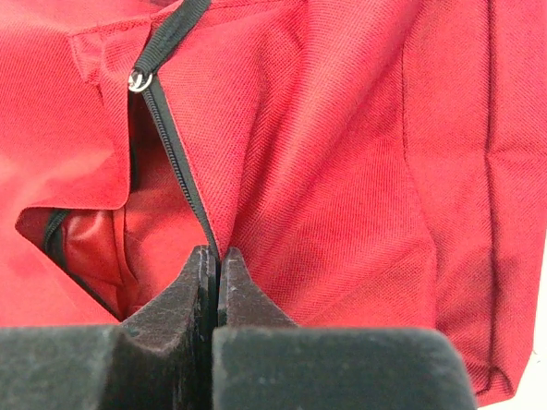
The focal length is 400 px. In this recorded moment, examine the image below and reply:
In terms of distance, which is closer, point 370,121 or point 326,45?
point 326,45

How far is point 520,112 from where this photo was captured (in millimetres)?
227

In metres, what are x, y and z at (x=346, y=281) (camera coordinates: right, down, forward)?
(0.040, 0.042, 0.224)

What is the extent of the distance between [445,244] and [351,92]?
0.11 m

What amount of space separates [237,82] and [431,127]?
0.13 metres

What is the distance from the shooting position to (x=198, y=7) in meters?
0.18

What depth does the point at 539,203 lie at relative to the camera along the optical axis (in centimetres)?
23.0

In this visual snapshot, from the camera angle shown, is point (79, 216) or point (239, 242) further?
point (79, 216)

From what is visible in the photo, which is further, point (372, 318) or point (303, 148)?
point (372, 318)

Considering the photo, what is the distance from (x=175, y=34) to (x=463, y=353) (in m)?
0.23

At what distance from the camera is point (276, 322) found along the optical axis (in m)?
0.08

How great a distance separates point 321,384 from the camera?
0.102 feet

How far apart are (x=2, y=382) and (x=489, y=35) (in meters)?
0.27

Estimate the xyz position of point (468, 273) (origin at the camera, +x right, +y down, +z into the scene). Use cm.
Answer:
(10.9, 3.8, 23.4)

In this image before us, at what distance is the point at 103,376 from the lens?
32 mm

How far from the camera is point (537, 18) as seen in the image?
0.747ft

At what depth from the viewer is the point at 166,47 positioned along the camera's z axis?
0.542 feet
